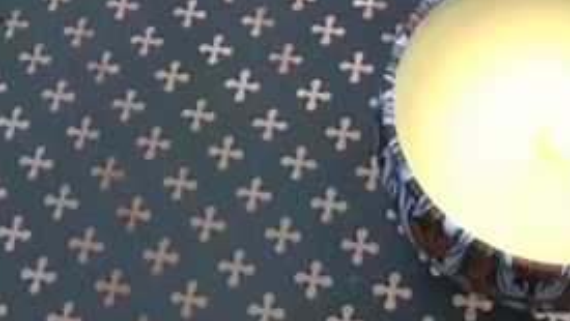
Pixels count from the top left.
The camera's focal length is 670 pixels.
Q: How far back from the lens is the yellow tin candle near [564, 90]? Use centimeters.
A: It's 10.3 centimeters away.
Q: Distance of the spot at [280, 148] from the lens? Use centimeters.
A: 14.8 centimeters or so.
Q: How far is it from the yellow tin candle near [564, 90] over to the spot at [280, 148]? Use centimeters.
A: My estimate is 6.4 centimeters.
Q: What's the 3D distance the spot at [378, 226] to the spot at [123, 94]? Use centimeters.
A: 6.5 centimeters or so.
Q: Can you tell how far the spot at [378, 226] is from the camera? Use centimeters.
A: Depth: 13.7 centimeters.
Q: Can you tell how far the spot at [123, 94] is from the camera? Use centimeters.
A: Around 16.0 centimeters.
